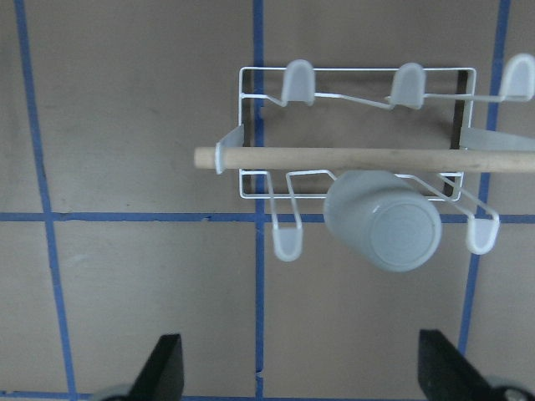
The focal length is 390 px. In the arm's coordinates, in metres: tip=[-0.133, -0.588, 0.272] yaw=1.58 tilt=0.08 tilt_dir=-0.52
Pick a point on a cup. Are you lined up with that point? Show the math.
Cup: pixel (374, 212)
Where the gripper would land: (292, 253)
Gap right in the picture: about 0.054 m
Gap up in the picture: about 0.031 m
Picture right, in the arm's axes = (cos(yaw), sin(yaw)) = (cos(1.58), sin(1.58)) = (-0.009, 1.000)
Picture up, in the arm's axes = (-sin(yaw), cos(yaw)) = (-1.000, -0.009)
Move = gap right * picture right + gap up * picture up = 0.054 * (-0.009, 1.000) + 0.031 * (-1.000, -0.009) = (-0.031, 0.054) m
New position = tip + move = (-0.133, -0.588) + (-0.031, 0.054) = (-0.164, -0.534) m
Length of the move = sqrt((-0.031)^2 + 0.054^2) = 0.062 m
Lined up (within 0.02 m)? 0.062 >= 0.02, so no
